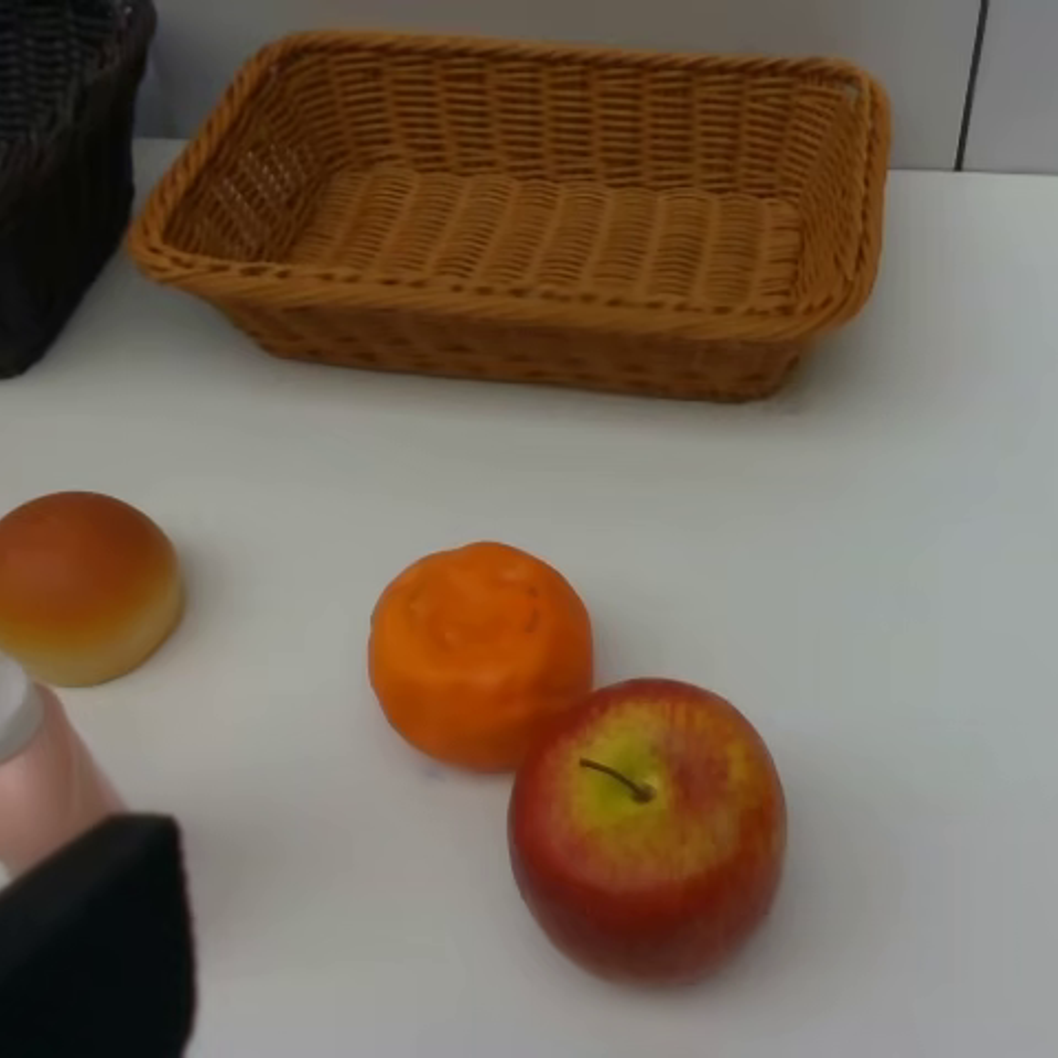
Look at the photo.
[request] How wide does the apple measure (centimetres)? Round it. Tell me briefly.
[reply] About 7 centimetres across.
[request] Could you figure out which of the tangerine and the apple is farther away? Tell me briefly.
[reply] I'd go with the tangerine.
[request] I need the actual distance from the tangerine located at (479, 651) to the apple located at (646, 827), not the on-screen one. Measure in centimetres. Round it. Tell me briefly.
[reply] The distance is about 9 centimetres.
